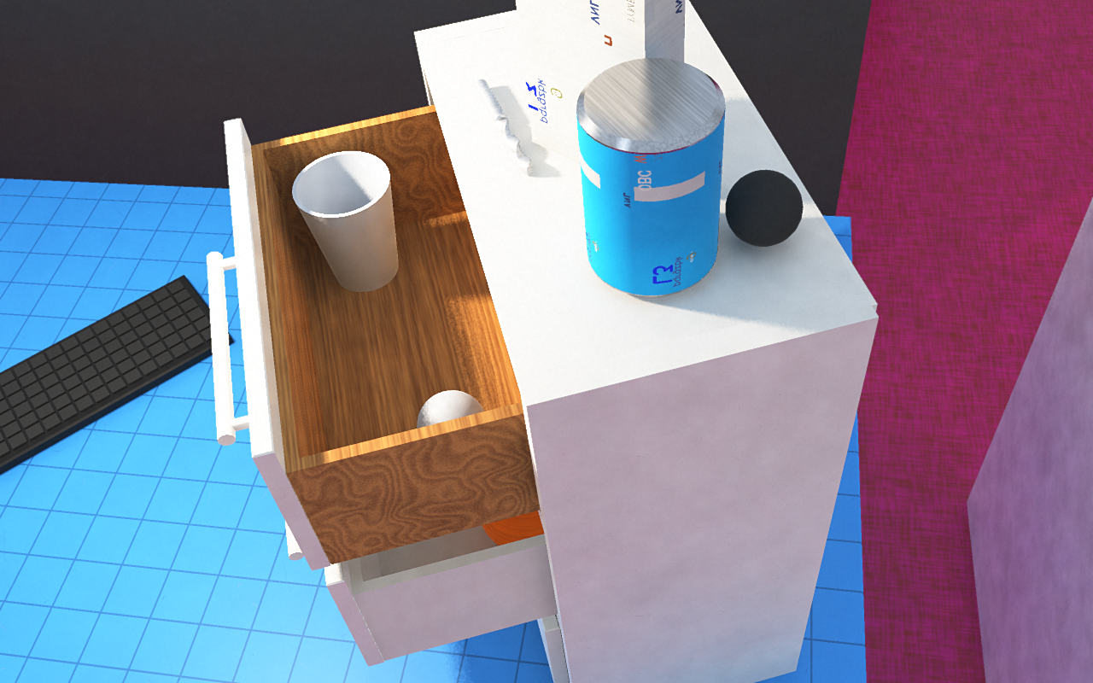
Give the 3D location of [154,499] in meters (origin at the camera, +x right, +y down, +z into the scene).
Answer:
(-0.402, 0.163, 1.097)

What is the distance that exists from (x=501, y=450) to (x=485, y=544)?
0.769ft

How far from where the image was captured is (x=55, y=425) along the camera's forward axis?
1.150 meters

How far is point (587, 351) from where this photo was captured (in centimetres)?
57.1

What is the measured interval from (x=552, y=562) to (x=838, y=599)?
15.67 inches

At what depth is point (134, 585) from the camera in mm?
1035

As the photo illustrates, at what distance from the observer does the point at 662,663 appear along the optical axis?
84.3 cm

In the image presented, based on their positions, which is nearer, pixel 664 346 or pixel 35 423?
pixel 664 346

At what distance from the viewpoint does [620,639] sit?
2.589 ft

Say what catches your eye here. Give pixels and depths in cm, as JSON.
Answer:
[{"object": "cup", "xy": [355, 233], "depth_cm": 76.0}, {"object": "can", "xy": [651, 174], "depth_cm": 51.9}]

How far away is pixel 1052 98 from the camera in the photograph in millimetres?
2325

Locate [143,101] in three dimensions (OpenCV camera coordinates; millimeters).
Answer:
(-607, -362, 1608)

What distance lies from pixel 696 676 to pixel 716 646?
5.1cm

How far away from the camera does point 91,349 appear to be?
1216mm

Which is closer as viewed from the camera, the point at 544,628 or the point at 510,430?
the point at 510,430

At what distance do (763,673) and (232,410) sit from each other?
51.1 cm

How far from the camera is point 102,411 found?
116.6cm

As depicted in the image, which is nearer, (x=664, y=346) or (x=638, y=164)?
(x=638, y=164)
